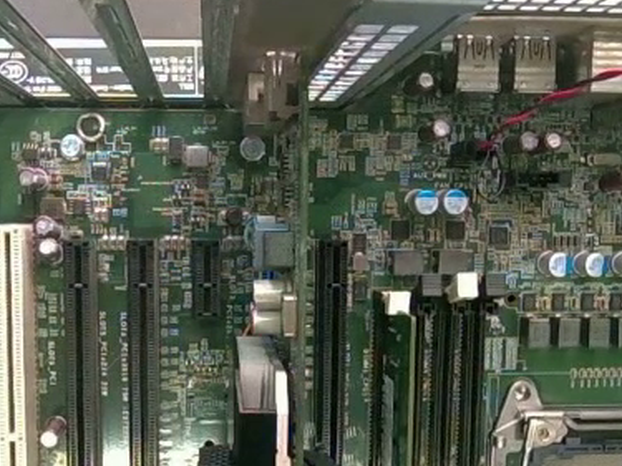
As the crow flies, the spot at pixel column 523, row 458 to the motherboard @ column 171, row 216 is 14.6cm.
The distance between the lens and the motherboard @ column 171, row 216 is 21.1cm.
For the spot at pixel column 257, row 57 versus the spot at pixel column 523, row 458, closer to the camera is the spot at pixel column 257, row 57.
